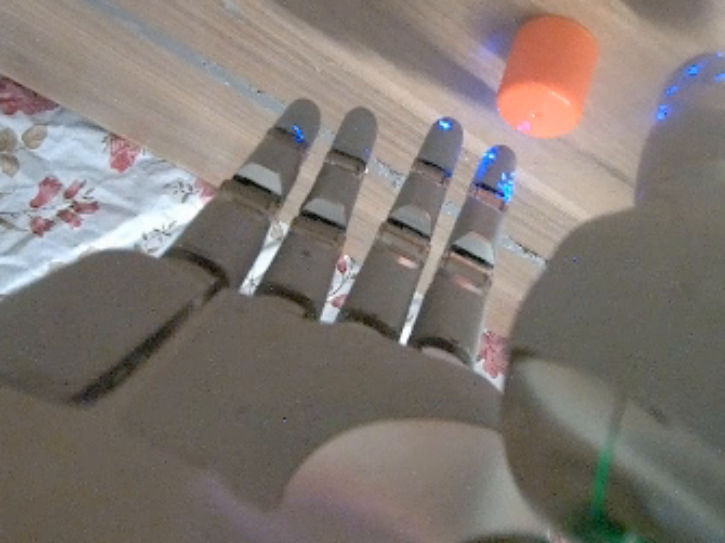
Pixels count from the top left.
> Judging by the image, how wide do you think the orange cap near (544, 74) is? Report lengths in centimetres.
around 2.6 centimetres
